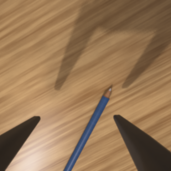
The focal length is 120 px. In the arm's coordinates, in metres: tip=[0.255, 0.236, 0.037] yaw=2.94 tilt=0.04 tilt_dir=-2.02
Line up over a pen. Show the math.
Pen: at (88, 131)
Spot straight below the gripper: (78, 108)
Offset right in the picture ~ 0.013 m
Offset up in the picture ~ -0.027 m
Picture right, in the arm's axes = (cos(yaw), sin(yaw)) = (cos(2.94), sin(2.94)) = (-0.980, 0.200)
Picture up, in the arm's axes = (-sin(yaw), cos(yaw)) = (-0.200, -0.980)
Move = offset right * picture right + offset up * picture up = 0.013 * (-0.980, 0.200) + (-0.027) * (-0.200, -0.980) = (-0.007, 0.029) m
New position = tip + move = (0.255, 0.236) + (-0.007, 0.029) = (0.248, 0.265) m
Distance to move = sqrt((-0.007)**2 + 0.029**2) = 0.030 m
Lined up to begin with (within 0.02 m)? 0.030 >= 0.02, so no
